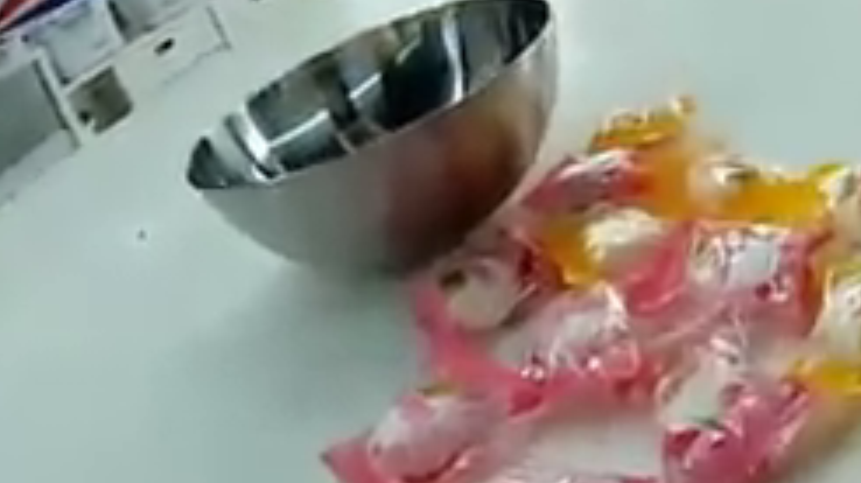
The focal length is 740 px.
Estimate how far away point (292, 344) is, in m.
0.34
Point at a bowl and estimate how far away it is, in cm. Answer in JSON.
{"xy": [390, 145], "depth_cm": 27.7}
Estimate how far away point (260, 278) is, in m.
0.41
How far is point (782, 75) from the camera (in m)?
0.40
